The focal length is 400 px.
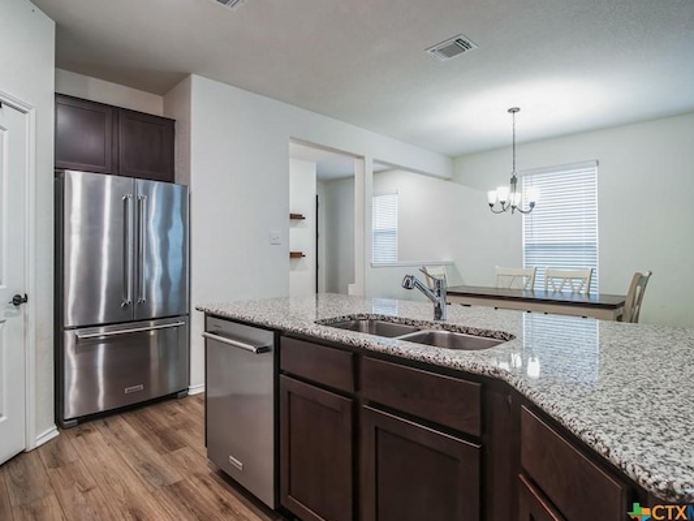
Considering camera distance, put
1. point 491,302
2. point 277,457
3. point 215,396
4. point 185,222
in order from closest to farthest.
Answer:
point 277,457, point 215,396, point 185,222, point 491,302

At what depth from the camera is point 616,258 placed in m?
5.18

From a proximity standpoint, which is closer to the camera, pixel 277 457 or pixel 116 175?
pixel 277 457

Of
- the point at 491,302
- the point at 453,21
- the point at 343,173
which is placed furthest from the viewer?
the point at 343,173

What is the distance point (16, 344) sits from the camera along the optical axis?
87.4 inches

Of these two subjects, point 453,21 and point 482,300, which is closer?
point 453,21

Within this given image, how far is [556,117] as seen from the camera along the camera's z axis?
469 cm

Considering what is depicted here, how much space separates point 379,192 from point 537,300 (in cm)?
455

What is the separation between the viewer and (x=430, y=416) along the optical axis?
1.20 meters

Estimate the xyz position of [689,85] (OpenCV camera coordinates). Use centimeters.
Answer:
(314, -161, 388)

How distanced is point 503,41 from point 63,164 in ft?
11.1

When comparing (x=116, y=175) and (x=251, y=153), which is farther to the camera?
(x=251, y=153)

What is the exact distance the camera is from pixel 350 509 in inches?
55.8

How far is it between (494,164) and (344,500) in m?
5.69

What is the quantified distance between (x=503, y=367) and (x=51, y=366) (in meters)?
2.76

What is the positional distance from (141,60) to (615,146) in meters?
5.34

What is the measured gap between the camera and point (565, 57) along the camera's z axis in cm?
327

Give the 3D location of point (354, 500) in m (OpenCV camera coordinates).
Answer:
(0.02, 0.86, 1.42)

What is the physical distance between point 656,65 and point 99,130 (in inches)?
178

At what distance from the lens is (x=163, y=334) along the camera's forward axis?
3089 mm

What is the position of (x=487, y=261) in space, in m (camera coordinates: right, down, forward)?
(2.13, 0.01, 6.23)

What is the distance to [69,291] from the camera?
8.57ft

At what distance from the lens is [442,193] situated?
6.80 metres
